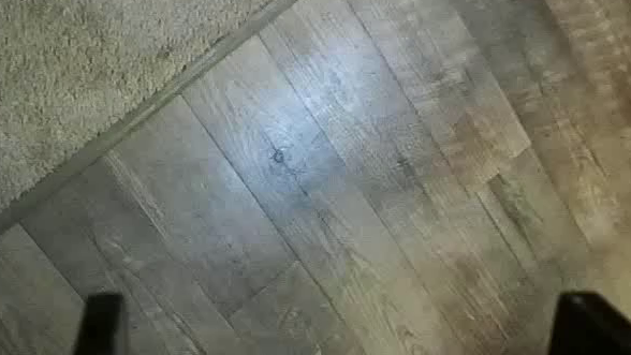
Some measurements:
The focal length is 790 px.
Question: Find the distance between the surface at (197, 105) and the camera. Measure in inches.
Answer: 47.3

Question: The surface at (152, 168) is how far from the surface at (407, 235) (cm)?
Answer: 46.4

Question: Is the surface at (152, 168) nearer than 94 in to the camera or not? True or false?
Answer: True.

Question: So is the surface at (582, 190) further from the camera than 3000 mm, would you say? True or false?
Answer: False.

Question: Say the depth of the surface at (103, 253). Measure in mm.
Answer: 1145

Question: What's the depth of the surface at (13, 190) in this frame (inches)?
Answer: 42.4

